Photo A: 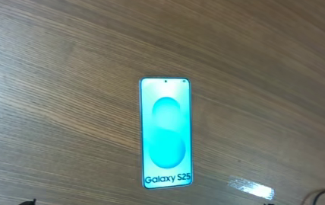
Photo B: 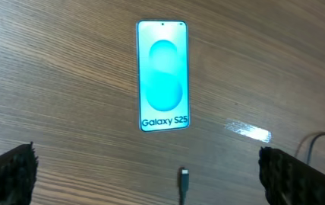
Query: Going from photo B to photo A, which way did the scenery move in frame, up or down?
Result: Down
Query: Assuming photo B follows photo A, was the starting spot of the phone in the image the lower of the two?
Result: Yes
